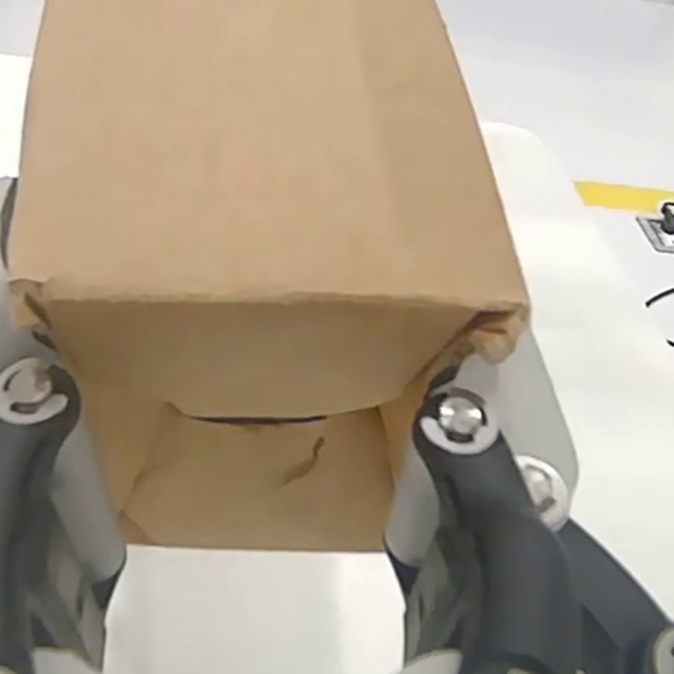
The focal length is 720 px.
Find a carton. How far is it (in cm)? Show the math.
Position in the image: (251, 148)
Edges: (8, 243), (511, 243)
Apparent span = 511 - 8 = 503 px
Real span: about 6.9 cm
Depth = focal length * real span / apparent span = 720 * 6.9 / 503 = 9.9 cm
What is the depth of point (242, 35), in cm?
11.8
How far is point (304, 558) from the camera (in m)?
0.282
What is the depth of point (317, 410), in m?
0.114
